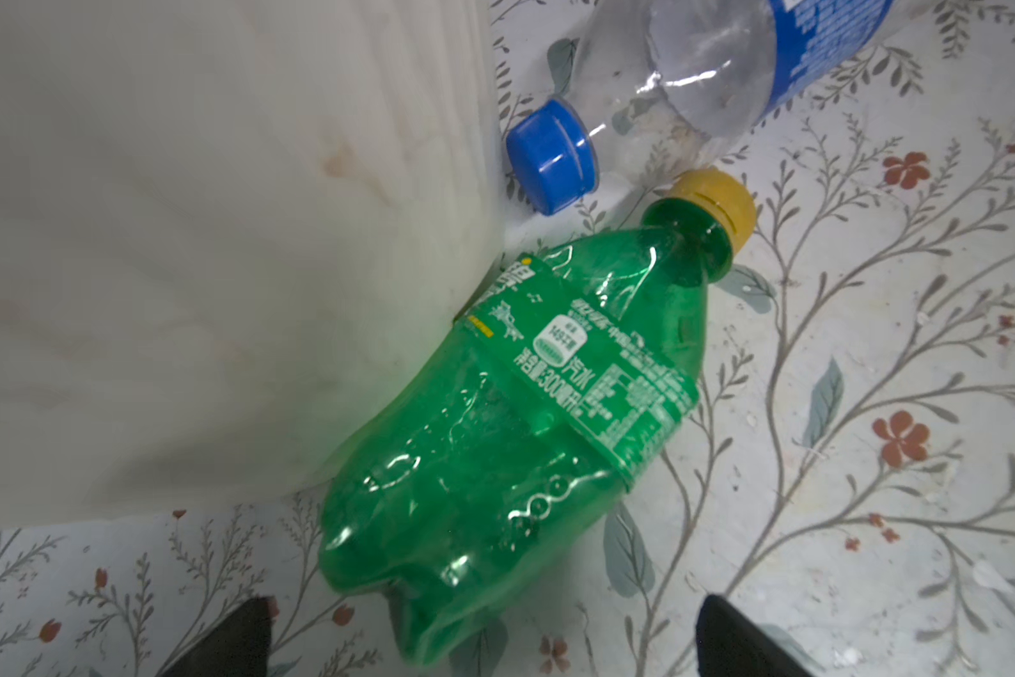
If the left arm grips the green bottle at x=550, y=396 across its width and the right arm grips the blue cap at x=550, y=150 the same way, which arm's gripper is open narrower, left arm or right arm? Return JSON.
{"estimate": "right arm"}
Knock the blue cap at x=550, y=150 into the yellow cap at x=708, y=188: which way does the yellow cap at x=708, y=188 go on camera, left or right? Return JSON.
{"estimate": "right"}
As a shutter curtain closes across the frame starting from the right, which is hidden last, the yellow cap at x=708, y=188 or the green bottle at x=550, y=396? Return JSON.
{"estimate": "the green bottle"}
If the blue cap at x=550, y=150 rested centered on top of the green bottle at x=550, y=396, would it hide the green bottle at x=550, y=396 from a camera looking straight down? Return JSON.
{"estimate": "no"}
